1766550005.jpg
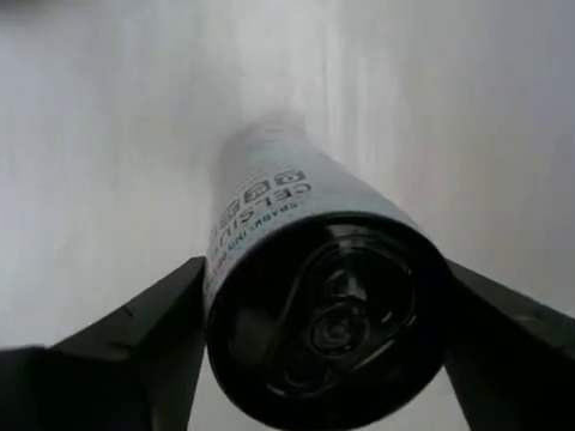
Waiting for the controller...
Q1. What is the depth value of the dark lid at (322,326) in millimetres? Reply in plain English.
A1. It's about 86 mm away.

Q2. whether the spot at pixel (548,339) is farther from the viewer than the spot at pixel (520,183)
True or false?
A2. false

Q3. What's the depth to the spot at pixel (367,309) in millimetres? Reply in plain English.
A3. Roughly 87 mm.

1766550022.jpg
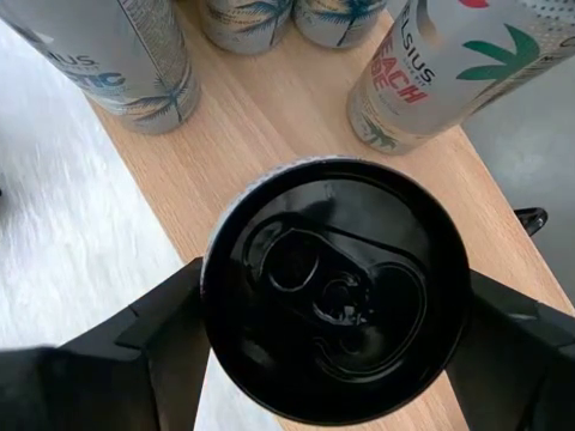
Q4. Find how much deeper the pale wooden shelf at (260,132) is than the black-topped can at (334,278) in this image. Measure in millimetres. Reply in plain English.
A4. I'd say 155 mm.

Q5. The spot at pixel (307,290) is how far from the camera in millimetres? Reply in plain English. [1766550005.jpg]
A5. It's roughly 84 mm from the lens.

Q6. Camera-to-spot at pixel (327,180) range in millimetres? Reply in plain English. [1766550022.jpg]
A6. It's 88 mm away.

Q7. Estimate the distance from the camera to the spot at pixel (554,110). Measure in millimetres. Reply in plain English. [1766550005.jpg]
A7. Looks like 248 mm.

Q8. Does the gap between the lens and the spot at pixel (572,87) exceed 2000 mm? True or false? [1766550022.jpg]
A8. false

